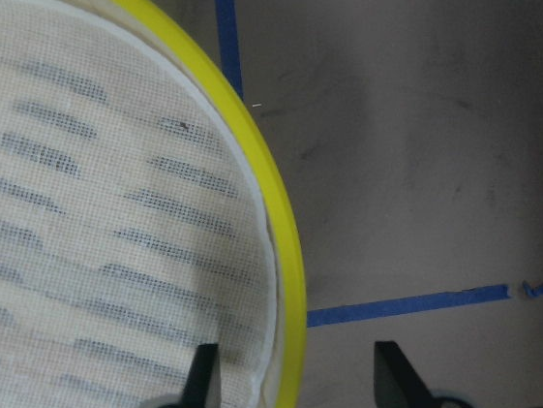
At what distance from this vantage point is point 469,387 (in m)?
0.28

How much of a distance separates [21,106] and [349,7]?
0.17 m

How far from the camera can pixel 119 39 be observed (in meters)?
0.15

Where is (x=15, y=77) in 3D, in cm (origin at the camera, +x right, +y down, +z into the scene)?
(-9.4, -4.6, 16.1)

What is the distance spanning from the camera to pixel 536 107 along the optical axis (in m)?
0.26

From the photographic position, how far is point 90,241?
6.65 inches

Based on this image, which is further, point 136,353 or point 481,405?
point 481,405

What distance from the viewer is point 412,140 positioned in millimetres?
253

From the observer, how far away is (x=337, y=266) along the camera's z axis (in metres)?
0.26

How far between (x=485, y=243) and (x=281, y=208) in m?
0.17

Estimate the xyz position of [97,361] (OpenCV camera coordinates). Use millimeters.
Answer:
(-66, 60, 169)

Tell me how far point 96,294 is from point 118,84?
79 millimetres

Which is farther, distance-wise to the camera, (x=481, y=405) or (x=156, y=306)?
(x=481, y=405)

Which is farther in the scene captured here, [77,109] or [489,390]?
[489,390]

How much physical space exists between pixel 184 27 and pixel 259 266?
0.14 metres

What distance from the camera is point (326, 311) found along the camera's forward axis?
0.857 ft

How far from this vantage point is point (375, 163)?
0.25 meters

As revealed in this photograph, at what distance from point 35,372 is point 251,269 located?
3.50 inches

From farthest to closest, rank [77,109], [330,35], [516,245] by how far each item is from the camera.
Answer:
[516,245] > [330,35] > [77,109]

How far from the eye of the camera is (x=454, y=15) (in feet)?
0.80

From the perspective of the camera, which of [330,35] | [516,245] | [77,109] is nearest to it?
[77,109]

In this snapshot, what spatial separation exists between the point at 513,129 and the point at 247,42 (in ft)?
0.53

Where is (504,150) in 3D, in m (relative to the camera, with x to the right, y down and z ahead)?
(0.135, -0.031, 0.260)
